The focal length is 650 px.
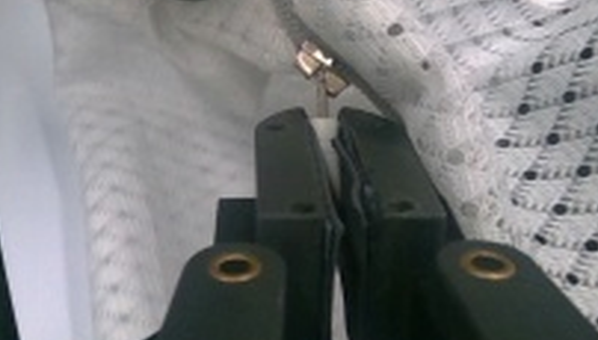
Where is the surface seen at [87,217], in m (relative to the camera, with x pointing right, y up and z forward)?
(-0.053, -0.012, 0.159)

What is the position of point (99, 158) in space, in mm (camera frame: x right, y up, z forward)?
(-52, 3, 164)

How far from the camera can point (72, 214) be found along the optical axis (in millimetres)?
160

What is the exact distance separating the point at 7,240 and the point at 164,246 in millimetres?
38

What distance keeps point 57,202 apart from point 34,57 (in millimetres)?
51

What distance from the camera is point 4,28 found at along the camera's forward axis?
18.9cm

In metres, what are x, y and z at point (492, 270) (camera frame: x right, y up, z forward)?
(0.021, -0.011, 0.070)

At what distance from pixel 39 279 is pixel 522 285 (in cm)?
11.9

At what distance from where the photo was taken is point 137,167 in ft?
0.531

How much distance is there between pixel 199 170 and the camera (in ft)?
0.517

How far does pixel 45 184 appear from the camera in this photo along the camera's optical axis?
0.536 feet

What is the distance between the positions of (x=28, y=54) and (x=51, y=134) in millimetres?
31

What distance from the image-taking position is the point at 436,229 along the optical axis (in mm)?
75

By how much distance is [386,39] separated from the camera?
0.094 meters

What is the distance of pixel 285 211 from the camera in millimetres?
76

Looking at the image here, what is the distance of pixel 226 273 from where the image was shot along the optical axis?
0.222ft
